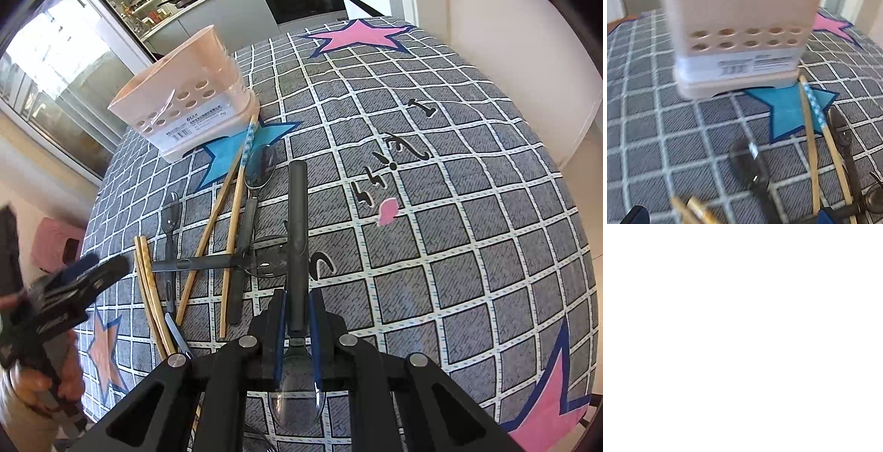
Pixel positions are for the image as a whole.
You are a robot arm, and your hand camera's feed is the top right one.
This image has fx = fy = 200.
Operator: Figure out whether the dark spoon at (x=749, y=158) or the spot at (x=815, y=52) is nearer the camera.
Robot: The dark spoon at (x=749, y=158)
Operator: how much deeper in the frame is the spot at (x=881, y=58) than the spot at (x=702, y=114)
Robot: 27.0 centimeters
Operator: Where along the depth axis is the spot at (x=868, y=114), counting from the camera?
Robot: 40.0 centimeters
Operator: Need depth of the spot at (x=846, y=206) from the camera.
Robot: 25.3 centimeters
